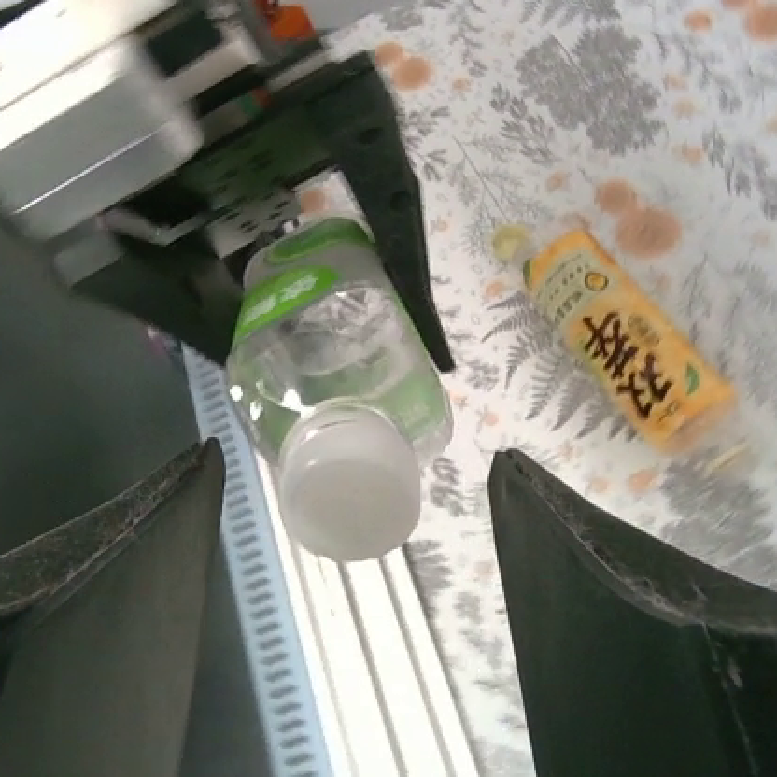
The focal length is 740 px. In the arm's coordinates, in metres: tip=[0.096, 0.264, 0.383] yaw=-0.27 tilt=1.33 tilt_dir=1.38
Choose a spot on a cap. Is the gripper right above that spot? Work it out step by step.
Cap: pixel (350, 505)
Spot straight below the gripper: (378, 483)
Gap right in the image ≈ -0.007 m
Gap up in the image ≈ -0.004 m
Image right, in the arm's axes = (cos(yaw), sin(yaw)) = (cos(-0.27), sin(-0.27)) = (0.964, -0.267)
Image up, in the arm's axes = (-sin(yaw), cos(yaw)) = (0.267, 0.964)
Move = gap right · image right + gap up · image up = -0.007 · (0.964, -0.267) + (-0.004) · (0.267, 0.964) = (-0.008, -0.002) m
Goal = tip + move = (0.096, 0.264) + (-0.008, -0.002) = (0.088, 0.262) m
Distance to move = √((-0.008)² + (-0.002)²) = 0.008 m
Lined up (within 0.02 m)? 0.008 < 0.02, so yes
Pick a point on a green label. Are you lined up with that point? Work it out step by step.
Green label: pixel (282, 294)
Spot straight below the gripper: (378, 483)
Gap right in the image ≈ -0.037 m
Gap up in the image ≈ 0.070 m
Image right, in the arm's axes = (cos(yaw), sin(yaw)) = (cos(-0.27), sin(-0.27)) = (0.964, -0.267)
Image up, in the arm's axes = (-sin(yaw), cos(yaw)) = (0.267, 0.964)
Move = gap right · image right + gap up · image up = -0.037 · (0.964, -0.267) + 0.070 · (0.267, 0.964) = (-0.017, 0.077) m
Goal = tip + move = (0.096, 0.264) + (-0.017, 0.077) = (0.079, 0.341) m
Distance to move = √((-0.017)² + 0.077²) = 0.079 m
Lined up (within 0.02 m)? 0.079 ≥ 0.02, so no
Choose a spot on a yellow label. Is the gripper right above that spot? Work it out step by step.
Yellow label: pixel (662, 383)
Spot straight below the gripper: (378, 483)
Gap right in the image ≈ 0.094 m
Gap up in the image ≈ 0.139 m
Image right, in the arm's axes = (cos(yaw), sin(yaw)) = (cos(-0.27), sin(-0.27)) = (0.964, -0.267)
Image up, in the arm's axes = (-sin(yaw), cos(yaw)) = (0.267, 0.964)
Move = gap right · image right + gap up · image up = 0.094 · (0.964, -0.267) + 0.139 · (0.267, 0.964) = (0.128, 0.109) m
Goal = tip + move = (0.096, 0.264) + (0.128, 0.109) = (0.224, 0.373) m
Distance to move = √(0.128² + 0.109²) = 0.168 m
Lined up (within 0.02 m)? 0.168 ≥ 0.02, so no
